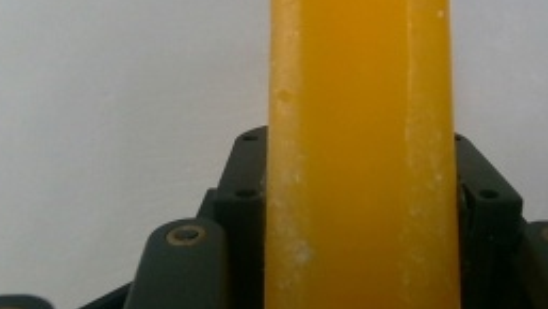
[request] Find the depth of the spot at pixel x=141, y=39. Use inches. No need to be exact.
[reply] 6
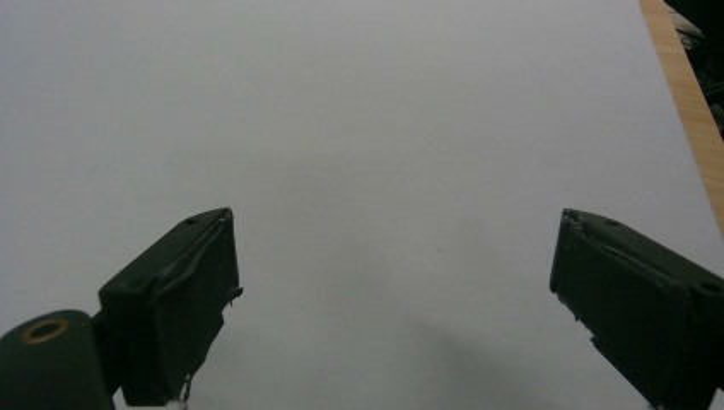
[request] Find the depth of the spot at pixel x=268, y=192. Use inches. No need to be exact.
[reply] 6
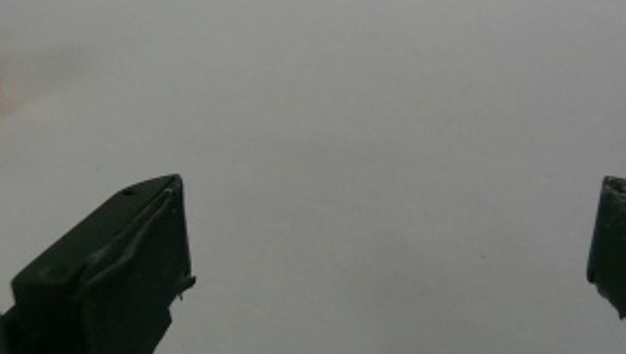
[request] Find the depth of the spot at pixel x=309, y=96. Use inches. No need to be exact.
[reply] 8
